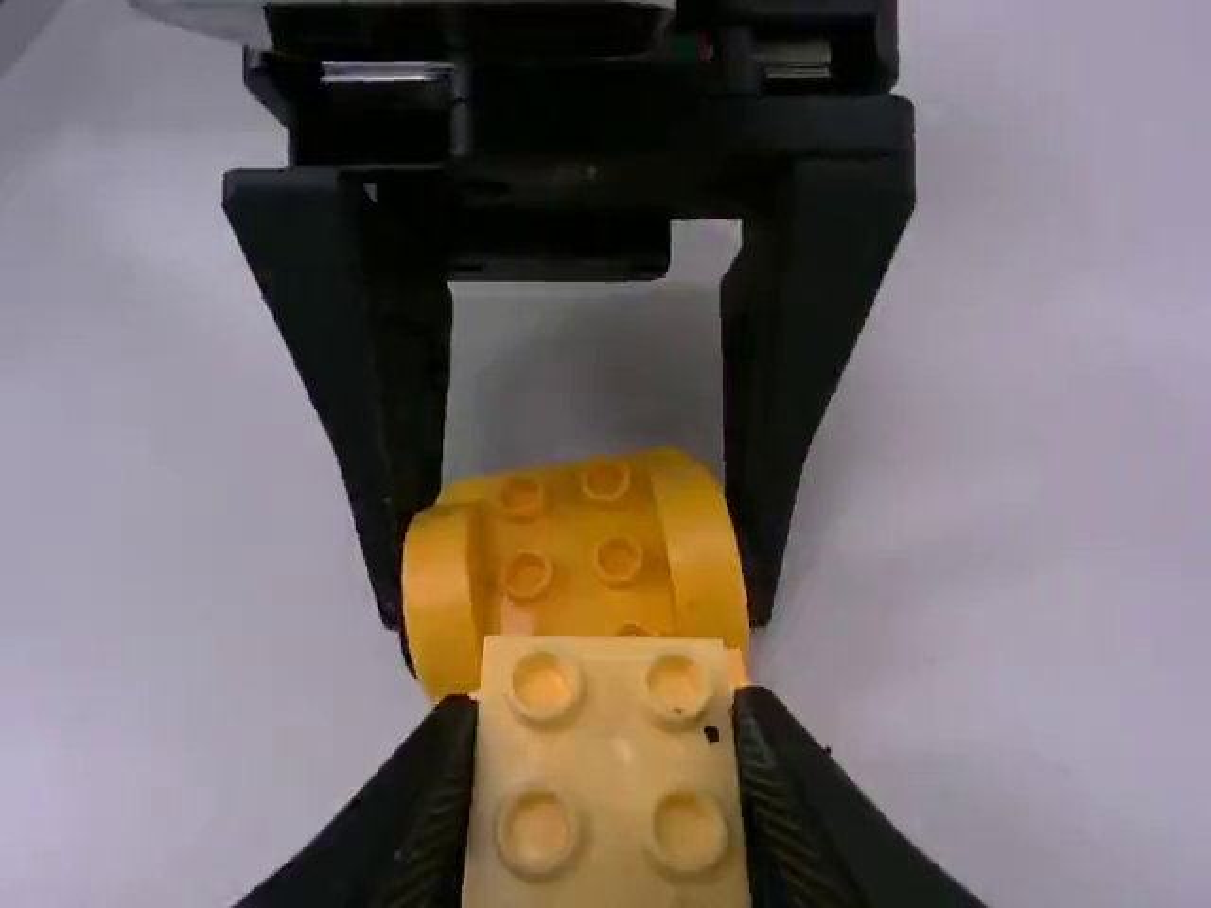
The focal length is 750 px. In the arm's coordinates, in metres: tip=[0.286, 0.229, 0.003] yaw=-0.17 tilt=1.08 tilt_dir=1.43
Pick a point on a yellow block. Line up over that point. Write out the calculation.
Yellow block: at (608, 795)
Spot straight below the gripper: (613, 734)
Gap right in the image ≈ -0.001 m
Gap up in the image ≈ -0.008 m
Image right, in the arm's axes = (cos(yaw), sin(yaw)) = (cos(-0.17), sin(-0.17)) = (0.986, -0.169)
Image up, in the arm's axes = (-sin(yaw), cos(yaw)) = (0.169, 0.986)
Move = gap right · image right + gap up · image up = -0.001 · (0.986, -0.169) + (-0.008) · (0.169, 0.986) = (-0.002, -0.008) m
Target = tip + move = (0.286, 0.229) + (-0.002, -0.008) = (0.284, 0.221) m
Distance to move = √((-0.002)² + (-0.008)²) = 0.008 m
Lined up already (within 0.02 m)? 0.008 < 0.02, so yes
